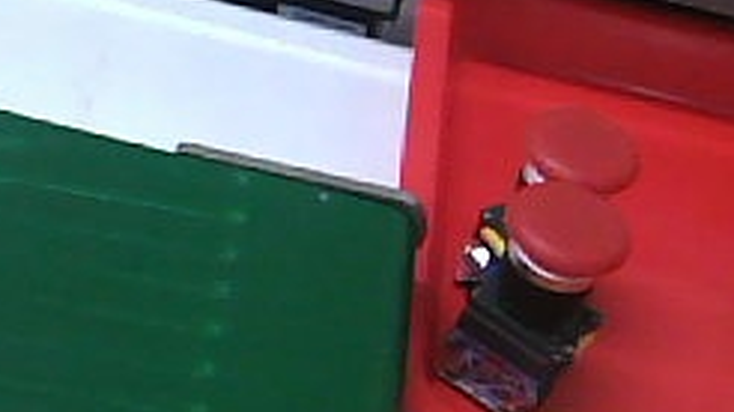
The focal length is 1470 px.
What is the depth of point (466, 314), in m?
0.47
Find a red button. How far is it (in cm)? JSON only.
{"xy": [574, 144], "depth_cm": 46.6}
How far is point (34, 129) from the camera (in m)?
0.44
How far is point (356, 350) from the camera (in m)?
0.40
